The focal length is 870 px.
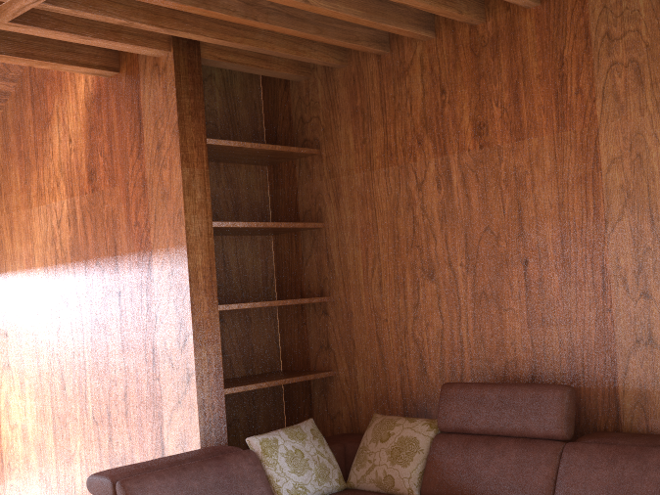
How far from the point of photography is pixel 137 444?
165 inches

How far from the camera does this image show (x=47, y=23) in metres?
3.55

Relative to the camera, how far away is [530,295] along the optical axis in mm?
3576

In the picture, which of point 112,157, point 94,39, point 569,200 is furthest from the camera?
point 112,157

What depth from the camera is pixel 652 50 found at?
3.17 m

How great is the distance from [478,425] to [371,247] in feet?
3.67

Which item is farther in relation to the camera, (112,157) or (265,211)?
(265,211)

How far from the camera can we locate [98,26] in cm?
370

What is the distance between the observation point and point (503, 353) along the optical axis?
3.68m

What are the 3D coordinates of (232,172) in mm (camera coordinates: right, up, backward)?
(-505, 391, -4620)

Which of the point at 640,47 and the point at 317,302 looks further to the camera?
the point at 317,302

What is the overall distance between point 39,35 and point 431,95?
5.44ft

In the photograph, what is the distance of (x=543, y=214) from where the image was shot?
352cm

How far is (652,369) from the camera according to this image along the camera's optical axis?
3.18m

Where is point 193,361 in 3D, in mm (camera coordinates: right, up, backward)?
(-594, -500, -3859)

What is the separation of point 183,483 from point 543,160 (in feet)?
6.28

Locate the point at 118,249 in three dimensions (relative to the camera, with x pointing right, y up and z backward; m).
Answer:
(-1.01, -0.01, -4.28)

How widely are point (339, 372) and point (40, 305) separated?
66.8 inches

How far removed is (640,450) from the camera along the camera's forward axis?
9.63ft

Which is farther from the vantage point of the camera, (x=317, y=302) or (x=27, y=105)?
(x=27, y=105)

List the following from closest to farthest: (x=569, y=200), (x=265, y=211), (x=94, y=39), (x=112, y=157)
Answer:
1. (x=569, y=200)
2. (x=94, y=39)
3. (x=112, y=157)
4. (x=265, y=211)

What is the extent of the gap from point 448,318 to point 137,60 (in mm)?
1864

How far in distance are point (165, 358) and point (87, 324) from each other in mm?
698
